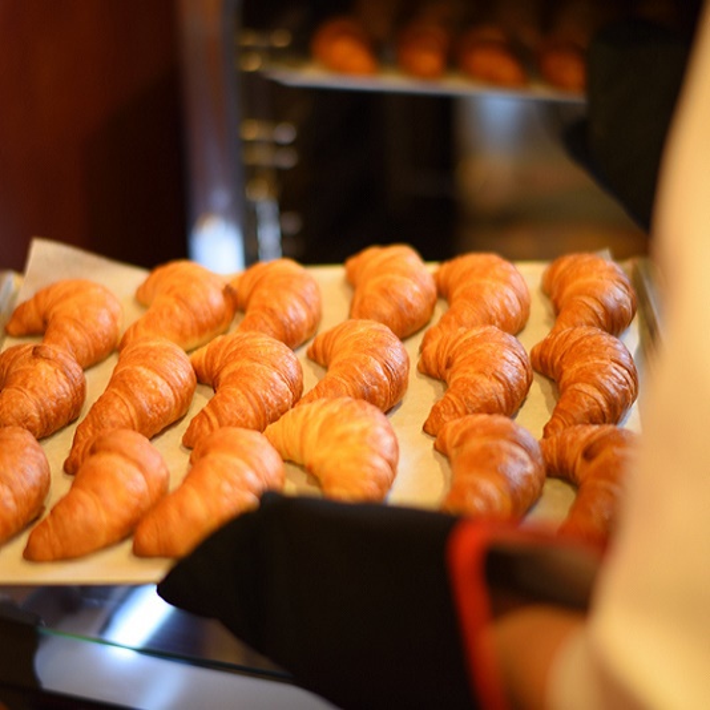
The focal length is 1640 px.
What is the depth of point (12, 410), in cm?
127.5
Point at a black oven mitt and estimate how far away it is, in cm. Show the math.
Pixel: (629, 109)
Edges: (621, 205), (642, 21)
Apparent size = √((642 - 621)² + (205 - 21)²) = 185 px
Actual size ≈ 19.8 cm
Distance from the camera = focal length × actual size / apparent size = 1640 × 19.8 / 185 = 175.5 cm
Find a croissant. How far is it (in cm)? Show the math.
Pixel: (210, 492)
Edges: (137, 555), (267, 440)
Apparent size = √((267 - 137)² + (555 - 440)²) = 174 px
Actual size ≈ 12.1 cm
Distance from the camera = focal length × actual size / apparent size = 1640 × 12.1 / 174 = 114.0 cm
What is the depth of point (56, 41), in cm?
189.2
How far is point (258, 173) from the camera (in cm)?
222.0
